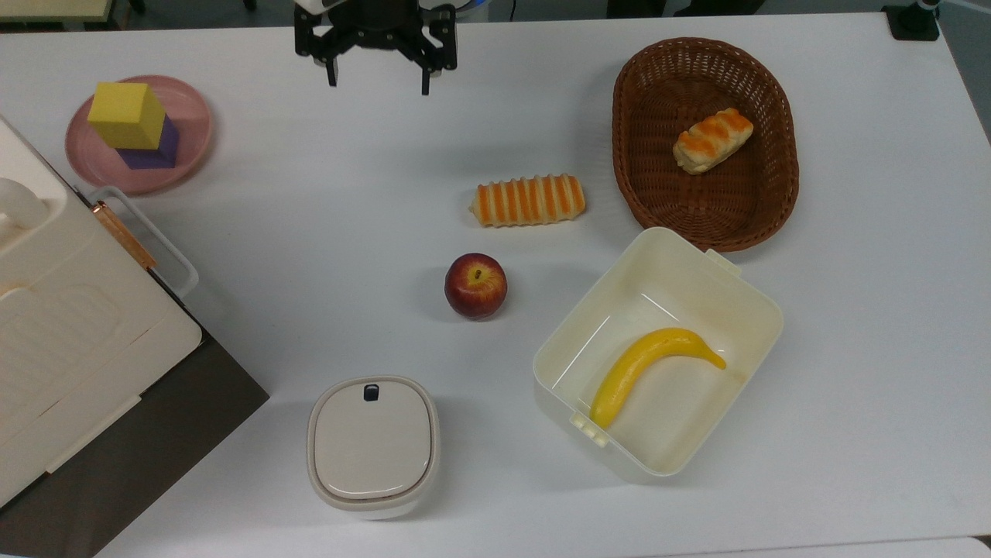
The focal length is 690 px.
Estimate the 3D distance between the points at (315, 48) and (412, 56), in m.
0.092
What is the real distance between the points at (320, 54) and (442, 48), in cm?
11.6
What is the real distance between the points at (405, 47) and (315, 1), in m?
0.139
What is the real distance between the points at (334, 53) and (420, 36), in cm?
8.2
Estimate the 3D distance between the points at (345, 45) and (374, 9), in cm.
7.7
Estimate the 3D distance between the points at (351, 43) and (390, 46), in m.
0.036
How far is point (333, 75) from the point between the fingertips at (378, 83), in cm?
4.5
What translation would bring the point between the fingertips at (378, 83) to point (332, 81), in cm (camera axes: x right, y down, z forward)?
-4.2, 0.3, -1.7
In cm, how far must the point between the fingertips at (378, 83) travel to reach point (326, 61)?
6.2
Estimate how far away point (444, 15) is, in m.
0.618
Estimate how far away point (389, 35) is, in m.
0.615
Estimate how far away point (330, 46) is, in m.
0.637
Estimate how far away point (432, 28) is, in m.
0.627
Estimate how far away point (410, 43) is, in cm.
65.2
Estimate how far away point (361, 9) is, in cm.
56.5
